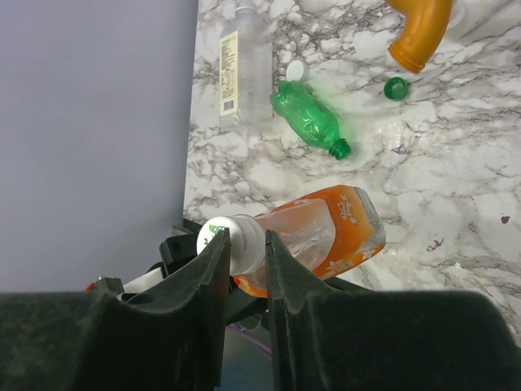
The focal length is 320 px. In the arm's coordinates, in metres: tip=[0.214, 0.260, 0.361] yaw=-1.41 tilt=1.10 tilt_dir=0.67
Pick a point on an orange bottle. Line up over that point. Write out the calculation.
Orange bottle: at (326, 232)
Spot straight below the gripper: (328, 230)
Gap right in the picture ≈ 0.001 m
Gap up in the picture ≈ -0.001 m
Picture right, in the arm's axes = (cos(yaw), sin(yaw)) = (cos(-1.41), sin(-1.41)) = (0.160, -0.987)
Picture up, in the arm's axes = (-sin(yaw), cos(yaw)) = (0.987, 0.160)
Move = gap right · picture right + gap up · picture up = 0.001 · (0.160, -0.987) + (-0.001) · (0.987, 0.160) = (-0.001, -0.001) m
New position = tip + move = (0.214, 0.260) + (-0.001, -0.001) = (0.213, 0.259) m
Distance to move = √((-0.001)² + (-0.001)²) = 0.001 m
Lined up to begin with (within 0.02 m)? 0.001 < 0.02, so yes
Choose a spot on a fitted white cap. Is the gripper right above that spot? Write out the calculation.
Fitted white cap: at (245, 238)
Spot straight below the gripper: (328, 230)
Gap right in the picture ≈ -0.005 m
Gap up in the picture ≈ 0.001 m
Picture right, in the arm's axes = (cos(yaw), sin(yaw)) = (cos(-1.41), sin(-1.41)) = (0.160, -0.987)
Picture up, in the arm's axes = (-sin(yaw), cos(yaw)) = (0.987, 0.160)
Move = gap right · picture right + gap up · picture up = -0.005 · (0.160, -0.987) + 0.001 · (0.987, 0.160) = (0.000, 0.005) m
New position = tip + move = (0.214, 0.260) + (0.000, 0.005) = (0.214, 0.265) m
Distance to move = √(0.000² + 0.005²) = 0.005 m
Lined up (within 0.02 m)? 0.005 < 0.02, so yes
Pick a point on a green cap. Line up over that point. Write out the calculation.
Green cap: at (396, 86)
Spot straight below the gripper: (328, 230)
Gap right in the picture ≈ -0.057 m, after correcting for the viewing angle (in raw pixels, the point is right of the landing spot)
Gap up in the picture ≈ 0.174 m
Picture right, in the arm's axes = (cos(yaw), sin(yaw)) = (cos(-1.41), sin(-1.41)) = (0.160, -0.987)
Picture up, in the arm's axes = (-sin(yaw), cos(yaw)) = (0.987, 0.160)
Move = gap right · picture right + gap up · picture up = -0.057 · (0.160, -0.987) + 0.174 · (0.987, 0.160) = (0.163, 0.084) m
New position = tip + move = (0.214, 0.260) + (0.163, 0.084) = (0.377, 0.344) m
Distance to move = √(0.163² + 0.084²) = 0.183 m
Lined up to begin with (within 0.02 m)? 0.183 ≥ 0.02, so no
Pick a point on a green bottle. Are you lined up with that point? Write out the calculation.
Green bottle: at (309, 122)
Spot straight below the gripper: (328, 230)
Gap right in the picture ≈ -0.171 m
Gap up in the picture ≈ 0.139 m
Picture right, in the arm's axes = (cos(yaw), sin(yaw)) = (cos(-1.41), sin(-1.41)) = (0.160, -0.987)
Picture up, in the arm's axes = (-sin(yaw), cos(yaw)) = (0.987, 0.160)
Move = gap right · picture right + gap up · picture up = -0.171 · (0.160, -0.987) + 0.139 · (0.987, 0.160) = (0.110, 0.191) m
New position = tip + move = (0.214, 0.260) + (0.110, 0.191) = (0.324, 0.451) m
Distance to move = √(0.110² + 0.191²) = 0.220 m
Lined up (within 0.02 m)? 0.220 ≥ 0.02, so no
